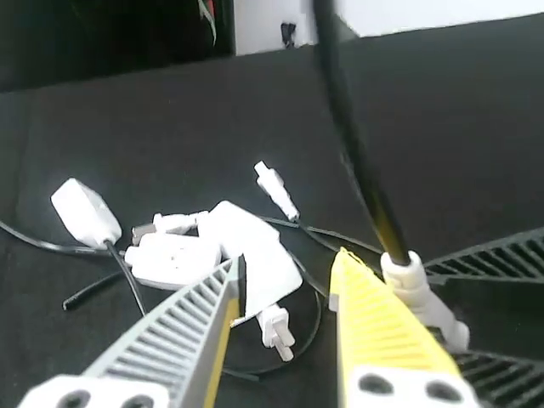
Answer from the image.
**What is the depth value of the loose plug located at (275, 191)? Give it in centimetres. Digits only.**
30.6

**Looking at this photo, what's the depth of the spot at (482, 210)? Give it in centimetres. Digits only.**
31.3

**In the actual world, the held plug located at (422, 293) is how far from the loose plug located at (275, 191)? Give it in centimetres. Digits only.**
20.6

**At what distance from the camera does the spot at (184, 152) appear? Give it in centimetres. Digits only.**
35.2

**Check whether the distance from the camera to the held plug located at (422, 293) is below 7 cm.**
No

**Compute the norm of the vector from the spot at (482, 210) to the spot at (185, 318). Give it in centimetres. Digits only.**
29.3

